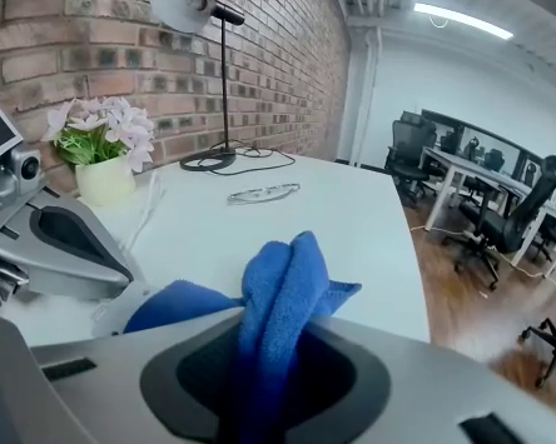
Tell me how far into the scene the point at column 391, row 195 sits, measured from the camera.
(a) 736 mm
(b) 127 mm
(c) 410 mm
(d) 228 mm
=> (c) 410 mm
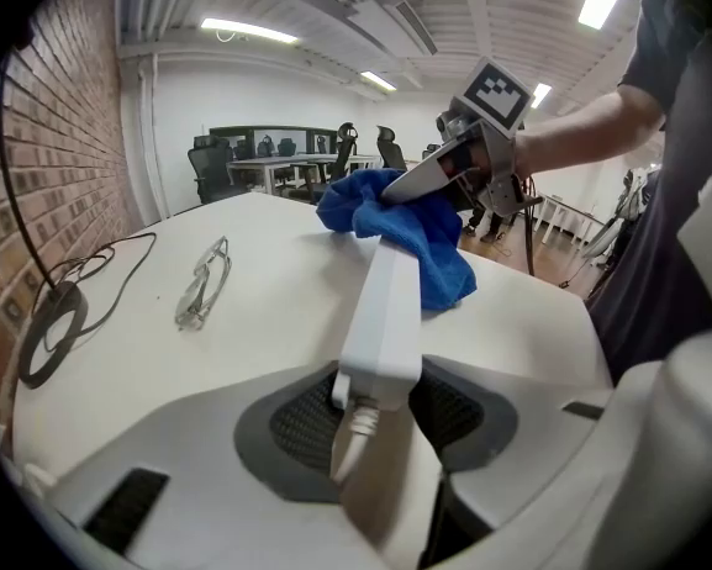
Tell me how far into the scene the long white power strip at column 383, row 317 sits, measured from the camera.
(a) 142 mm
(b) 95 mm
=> (b) 95 mm
